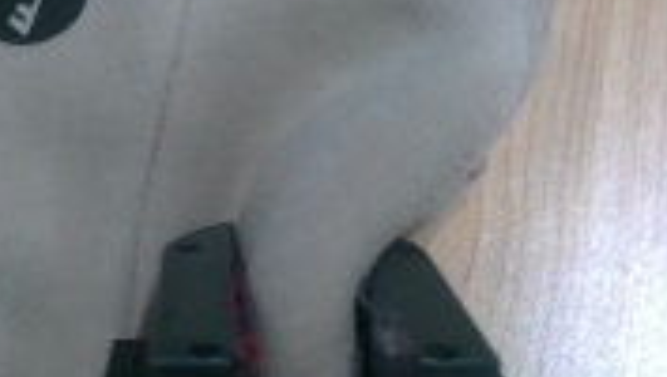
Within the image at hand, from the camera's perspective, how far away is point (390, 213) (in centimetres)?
10.1

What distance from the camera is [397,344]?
0.259 ft

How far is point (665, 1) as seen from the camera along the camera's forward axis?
0.139 m

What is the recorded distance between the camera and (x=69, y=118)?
0.373 feet

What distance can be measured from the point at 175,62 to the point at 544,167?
0.056m

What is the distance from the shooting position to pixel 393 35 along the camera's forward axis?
0.117 meters

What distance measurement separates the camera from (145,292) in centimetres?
10.0

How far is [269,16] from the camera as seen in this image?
118 millimetres

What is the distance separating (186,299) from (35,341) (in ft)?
0.083

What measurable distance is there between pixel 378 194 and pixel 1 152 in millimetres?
53

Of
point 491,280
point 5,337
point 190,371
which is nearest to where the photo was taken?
point 190,371

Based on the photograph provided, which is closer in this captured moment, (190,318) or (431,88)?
(190,318)

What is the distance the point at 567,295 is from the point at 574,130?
0.026 metres

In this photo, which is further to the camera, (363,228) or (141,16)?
(141,16)

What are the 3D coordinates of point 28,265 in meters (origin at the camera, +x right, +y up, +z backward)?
(-0.040, -0.010, -0.102)

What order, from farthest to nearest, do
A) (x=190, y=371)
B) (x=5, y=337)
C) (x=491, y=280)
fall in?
(x=491, y=280), (x=5, y=337), (x=190, y=371)

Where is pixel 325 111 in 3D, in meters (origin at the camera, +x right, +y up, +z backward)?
(-0.001, 0.010, -0.112)

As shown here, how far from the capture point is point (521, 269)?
119mm

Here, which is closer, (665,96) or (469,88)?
(469,88)

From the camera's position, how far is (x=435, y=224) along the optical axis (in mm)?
106

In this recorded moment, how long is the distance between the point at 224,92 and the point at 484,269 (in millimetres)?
44

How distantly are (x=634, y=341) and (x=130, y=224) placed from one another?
69 mm

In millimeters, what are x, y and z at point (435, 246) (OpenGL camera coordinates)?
(12, -8, -106)
